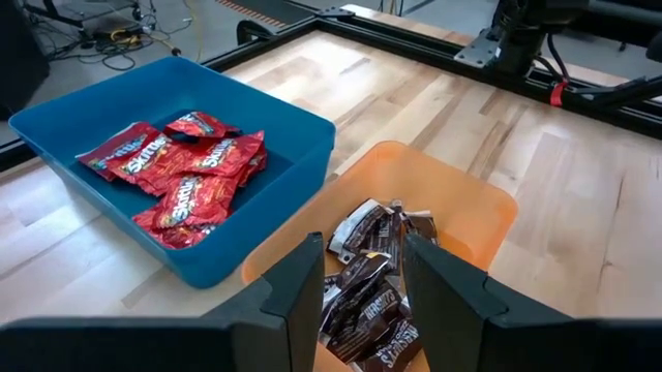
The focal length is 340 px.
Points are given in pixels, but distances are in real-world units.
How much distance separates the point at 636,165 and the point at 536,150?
0.387 ft

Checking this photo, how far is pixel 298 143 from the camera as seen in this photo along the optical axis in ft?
1.182

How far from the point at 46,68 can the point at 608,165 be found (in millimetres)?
2969

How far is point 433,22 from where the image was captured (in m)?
3.207

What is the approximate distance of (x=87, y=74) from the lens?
2.273m

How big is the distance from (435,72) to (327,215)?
394mm

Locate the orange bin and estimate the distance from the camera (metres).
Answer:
(486,211), 0.279 metres

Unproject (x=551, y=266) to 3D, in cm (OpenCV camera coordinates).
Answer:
(19.4, 6.9, 29.6)

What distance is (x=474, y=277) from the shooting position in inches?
2.90

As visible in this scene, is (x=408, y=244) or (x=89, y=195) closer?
(x=408, y=244)

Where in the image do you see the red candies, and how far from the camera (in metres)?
[186, 169], 0.330 metres

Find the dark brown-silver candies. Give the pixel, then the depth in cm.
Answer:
(368,295), 24.5 cm

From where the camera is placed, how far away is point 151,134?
1.206ft

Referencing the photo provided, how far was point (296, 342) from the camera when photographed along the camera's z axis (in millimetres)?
64

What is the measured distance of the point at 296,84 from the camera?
1.662 feet

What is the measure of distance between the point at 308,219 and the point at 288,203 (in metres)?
0.051

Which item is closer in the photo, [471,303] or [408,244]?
[471,303]

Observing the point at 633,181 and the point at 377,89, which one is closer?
the point at 633,181

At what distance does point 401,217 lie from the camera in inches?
11.96

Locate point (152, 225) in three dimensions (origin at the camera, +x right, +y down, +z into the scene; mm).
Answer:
(-159, 32, 292)
